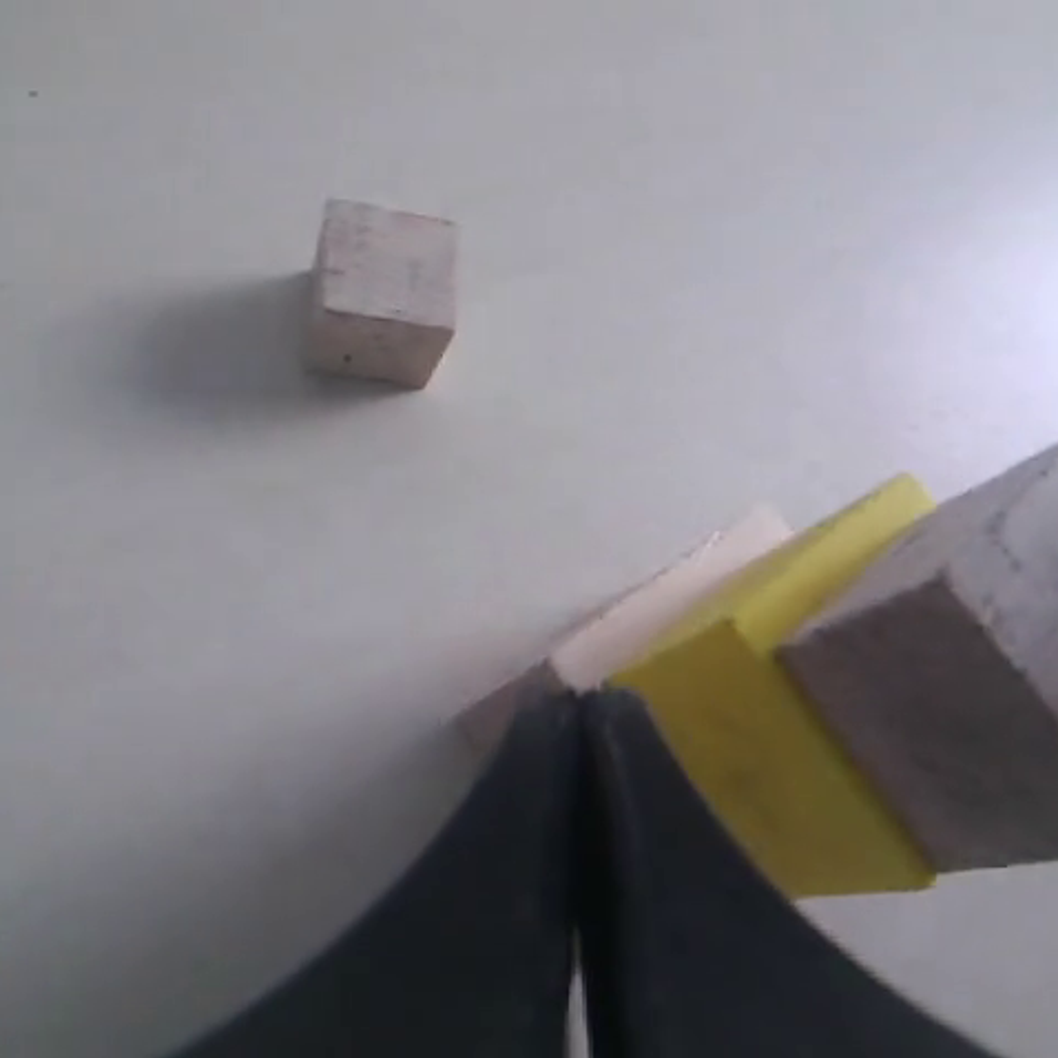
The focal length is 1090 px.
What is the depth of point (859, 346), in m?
0.438
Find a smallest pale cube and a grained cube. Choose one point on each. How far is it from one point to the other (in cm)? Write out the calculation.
Smallest pale cube: pixel (384, 275), depth ≈ 32.0 cm
Grained cube: pixel (1041, 669), depth ≈ 16.5 cm
Difference in the image plane ≈ 15.5 cm
Depth difference = 32.0 - 16.5 = 15.5 cm
Straight-line distance = sqrt(difference in the image plane^2 + depth difference^2) = sqrt(15.5^2 + 15.5^2) = 21.9 cm
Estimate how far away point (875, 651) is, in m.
0.183
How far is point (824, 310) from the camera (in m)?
0.438
